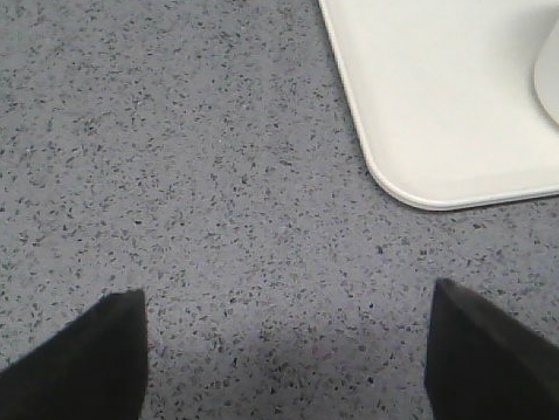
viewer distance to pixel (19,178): 29 cm.
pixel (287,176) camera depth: 29 cm.
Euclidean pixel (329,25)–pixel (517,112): 12 cm.
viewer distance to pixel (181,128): 30 cm.
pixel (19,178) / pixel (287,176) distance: 13 cm.
